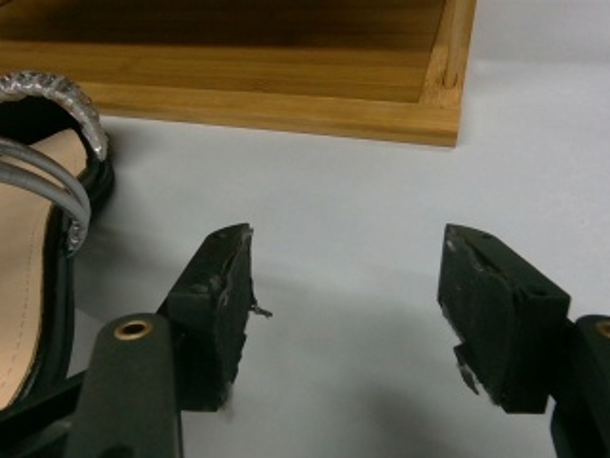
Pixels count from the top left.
Input: Is the surface at column 48, row 353 farther from the camera than the surface at column 408, row 229, or is it the other way around?
Output: the surface at column 408, row 229
Input: How far from the surface at column 48, row 353 is the surface at column 378, row 413 (inches)? A rough figure will do.
Output: 4 inches
Input: Does the surface at column 101, row 304 appear closer to the camera than the surface at column 378, row 413 in this picture? Reply YES or NO.
Output: NO
